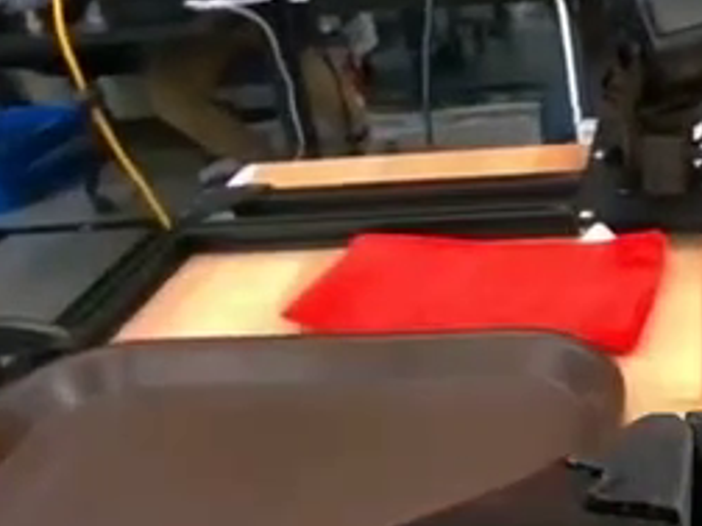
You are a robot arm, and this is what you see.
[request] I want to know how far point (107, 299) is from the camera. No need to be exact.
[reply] roughly 646 millimetres
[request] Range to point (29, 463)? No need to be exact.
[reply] roughly 521 millimetres
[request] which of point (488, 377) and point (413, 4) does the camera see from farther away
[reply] point (413, 4)
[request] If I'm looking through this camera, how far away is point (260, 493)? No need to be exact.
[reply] roughly 455 millimetres
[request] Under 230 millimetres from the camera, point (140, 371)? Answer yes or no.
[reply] no
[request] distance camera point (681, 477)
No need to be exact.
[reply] roughly 77 millimetres
